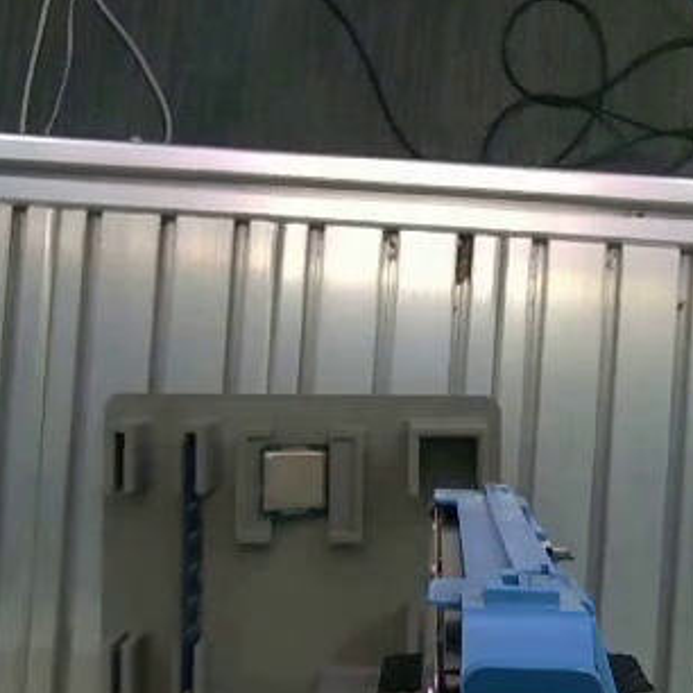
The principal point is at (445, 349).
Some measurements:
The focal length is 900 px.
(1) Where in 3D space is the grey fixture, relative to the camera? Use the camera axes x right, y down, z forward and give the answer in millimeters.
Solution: [-79, 114, 466]
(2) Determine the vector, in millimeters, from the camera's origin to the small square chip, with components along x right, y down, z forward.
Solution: [-77, 65, 459]
